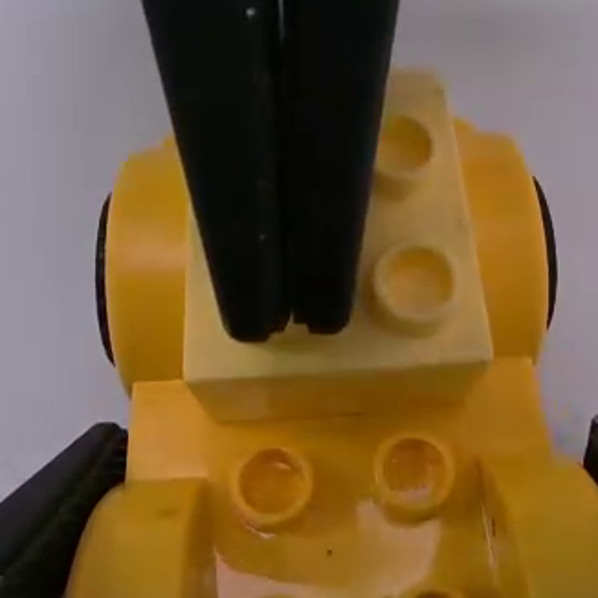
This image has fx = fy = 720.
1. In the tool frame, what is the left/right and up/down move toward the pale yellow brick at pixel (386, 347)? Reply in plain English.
In the plane normal to the approach direction, the tool must move to align with the pale yellow brick at pixel (386, 347) by 0.3 cm to the right and 2.5 cm up.
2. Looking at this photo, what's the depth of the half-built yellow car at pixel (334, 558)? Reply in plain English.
By my estimate, the half-built yellow car at pixel (334, 558) is 7.9 cm from the camera.
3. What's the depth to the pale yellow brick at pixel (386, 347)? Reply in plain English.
The estimated depth of the pale yellow brick at pixel (386, 347) from the camera is 7.7 cm.
